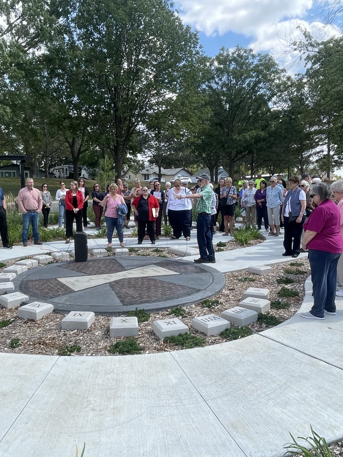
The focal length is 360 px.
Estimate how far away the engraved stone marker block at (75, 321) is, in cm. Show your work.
Edges: (61, 320), (93, 321)
Physical size ~ 37.5 cm
Apparent size = sqrt((93 - 61)**2 + (321 - 320)**2) = 32 px
Depth = focal length * physical size / apparent size = 360 * 37.5 / 32 = 421.9 cm
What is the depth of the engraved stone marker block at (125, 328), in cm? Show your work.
Edges: (109, 327), (138, 327)
Physical size ~ 32.0 cm
Apparent size = 138 - 109 = 29 px
Depth = focal length * physical size / apparent size = 360 * 32.0 / 29 = 397.2 cm
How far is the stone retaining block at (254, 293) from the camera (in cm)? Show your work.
Edges: (243, 292), (269, 294)
Physical size ~ 36.4 cm
Apparent size = sqrt((269 - 243)**2 + (294 - 292)**2) = 26 px
Depth = focal length * physical size / apparent size = 360 * 36.4 / 26 = 504.0 cm
